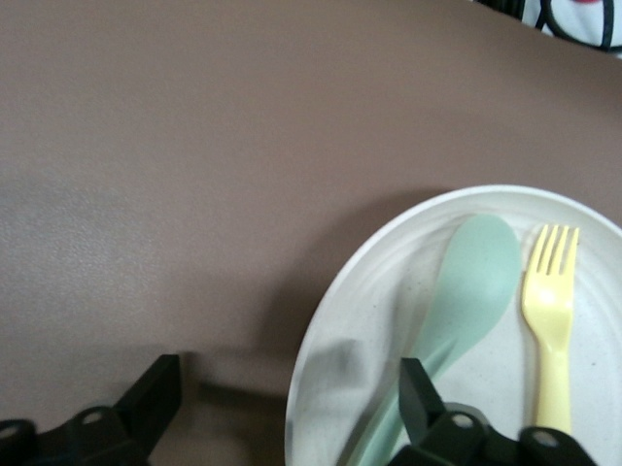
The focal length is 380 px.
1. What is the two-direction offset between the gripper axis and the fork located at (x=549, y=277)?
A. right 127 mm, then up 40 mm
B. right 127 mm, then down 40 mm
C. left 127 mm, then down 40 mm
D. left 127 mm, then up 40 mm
A.
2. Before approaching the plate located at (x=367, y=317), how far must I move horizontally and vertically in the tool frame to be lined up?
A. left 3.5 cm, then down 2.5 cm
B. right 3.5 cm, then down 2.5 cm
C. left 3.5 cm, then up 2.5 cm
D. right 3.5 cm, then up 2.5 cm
D.
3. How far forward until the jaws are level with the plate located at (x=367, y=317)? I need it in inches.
0.3 in.
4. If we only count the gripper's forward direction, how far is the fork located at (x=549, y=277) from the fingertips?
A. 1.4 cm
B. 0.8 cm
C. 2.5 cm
C.
